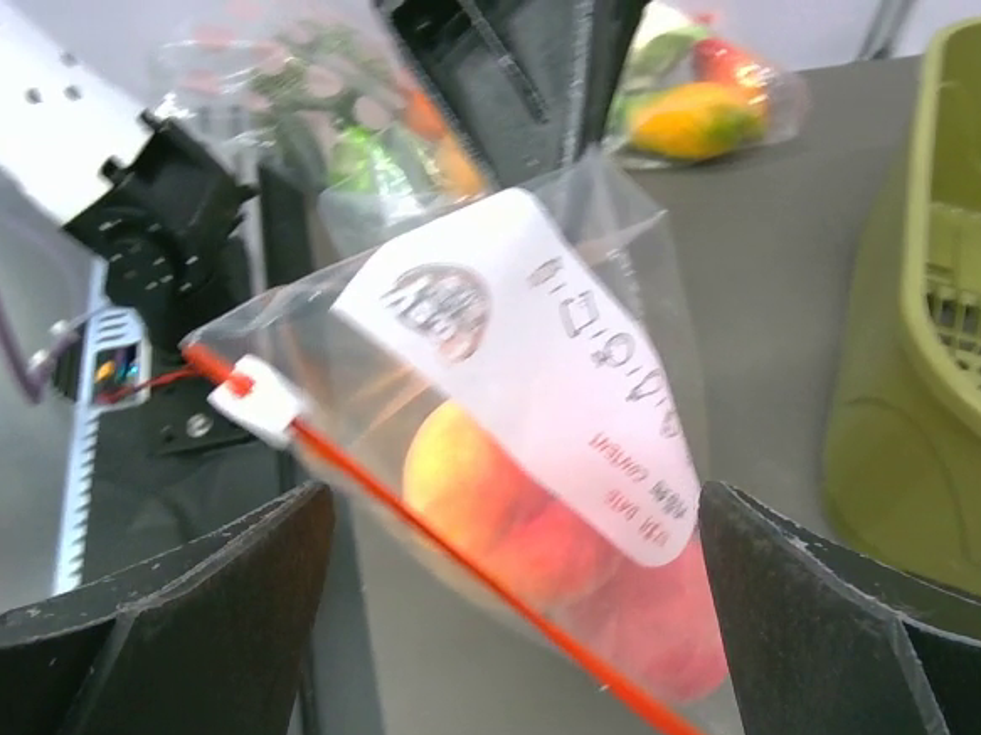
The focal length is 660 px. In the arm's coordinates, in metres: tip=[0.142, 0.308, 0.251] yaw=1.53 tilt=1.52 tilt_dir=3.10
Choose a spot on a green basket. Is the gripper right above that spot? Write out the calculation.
Green basket: pixel (948, 429)
Where the gripper would land: (498, 726)
Gap right in the image ≈ 0.188 m
Gap up in the image ≈ 0.088 m
Image right, in the arm's axes = (cos(yaw), sin(yaw)) = (cos(1.53), sin(1.53)) = (0.041, 0.999)
Image up, in the arm's axes = (-sin(yaw), cos(yaw)) = (-0.999, 0.041)
Move = gap right × image right + gap up × image up = 0.188 × (0.041, 0.999) + 0.088 × (-0.999, 0.041) = (-0.080, 0.191) m
Goal = tip + move = (0.142, 0.308) + (-0.080, 0.191) = (0.062, 0.499) m
Length of the move = √((-0.080)² + 0.191²) = 0.207 m
Lined up (within 0.02 m)? 0.207 ≥ 0.02, so no
